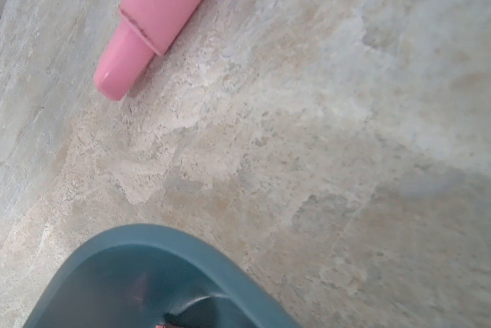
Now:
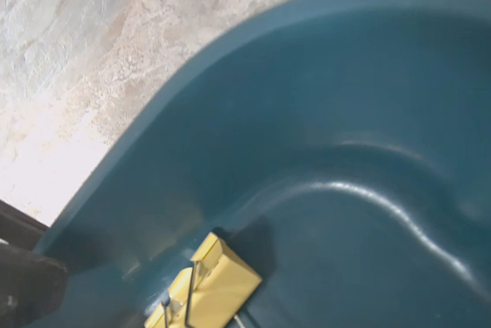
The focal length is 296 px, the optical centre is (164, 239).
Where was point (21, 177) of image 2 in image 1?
[0, 283]
